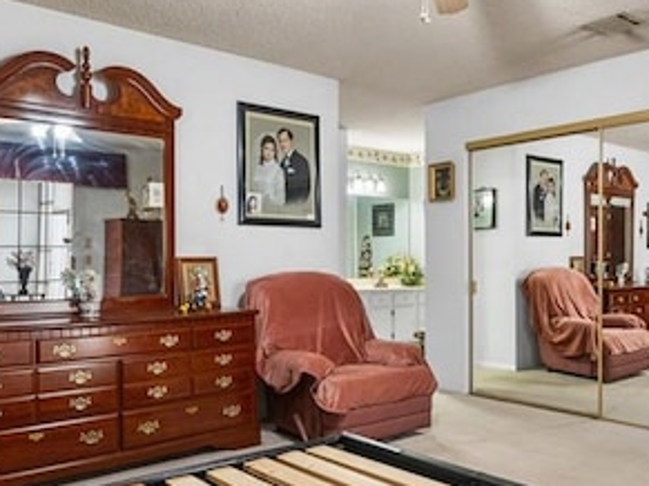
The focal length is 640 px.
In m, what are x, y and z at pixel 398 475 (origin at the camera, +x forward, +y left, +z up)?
(2.08, -0.25, -0.77)

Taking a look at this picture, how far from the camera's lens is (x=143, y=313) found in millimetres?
4035

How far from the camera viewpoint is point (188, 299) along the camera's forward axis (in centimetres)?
419

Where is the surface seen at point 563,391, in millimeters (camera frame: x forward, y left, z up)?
(4779, -1871, -1159)

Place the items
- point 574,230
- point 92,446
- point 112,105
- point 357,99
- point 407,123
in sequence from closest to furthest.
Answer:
point 92,446 → point 112,105 → point 574,230 → point 357,99 → point 407,123

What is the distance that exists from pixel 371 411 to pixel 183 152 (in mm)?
2057

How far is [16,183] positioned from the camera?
3.73 m

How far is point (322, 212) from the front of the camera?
4.95 metres

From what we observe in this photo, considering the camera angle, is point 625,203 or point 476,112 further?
point 476,112

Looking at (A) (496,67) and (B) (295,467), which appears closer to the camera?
(B) (295,467)

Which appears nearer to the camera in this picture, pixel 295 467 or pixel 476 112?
pixel 295 467

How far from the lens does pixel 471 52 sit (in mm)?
4284

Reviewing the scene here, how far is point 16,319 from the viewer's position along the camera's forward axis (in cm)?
362

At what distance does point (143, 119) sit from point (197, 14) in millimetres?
719

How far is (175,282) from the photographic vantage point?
422cm

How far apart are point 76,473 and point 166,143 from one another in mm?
1983

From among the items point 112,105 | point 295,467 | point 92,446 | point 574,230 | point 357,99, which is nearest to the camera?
point 295,467

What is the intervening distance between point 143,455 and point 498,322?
10.0ft

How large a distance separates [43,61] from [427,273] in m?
3.37

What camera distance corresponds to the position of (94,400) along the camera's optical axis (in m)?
3.38

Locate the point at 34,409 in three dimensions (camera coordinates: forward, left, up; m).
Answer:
(3.21, 1.36, -0.80)

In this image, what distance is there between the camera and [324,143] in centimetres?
502

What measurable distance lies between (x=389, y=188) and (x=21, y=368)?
558cm
